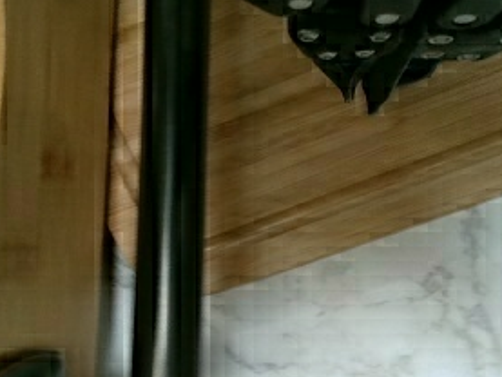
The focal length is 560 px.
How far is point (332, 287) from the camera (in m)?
0.247
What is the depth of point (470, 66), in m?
0.233
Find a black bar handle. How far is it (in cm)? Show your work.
Position in the image: (171, 211)
Endpoints: (140, 202), (203, 203)
Apparent size = sqrt((203 - 140)**2 + (203 - 202)**2) = 63 px
True size ~ 2.0 cm
Depth = focal length * true size / apparent size = 560 * 2.0 / 63 = 17.8 cm
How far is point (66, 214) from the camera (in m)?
0.214
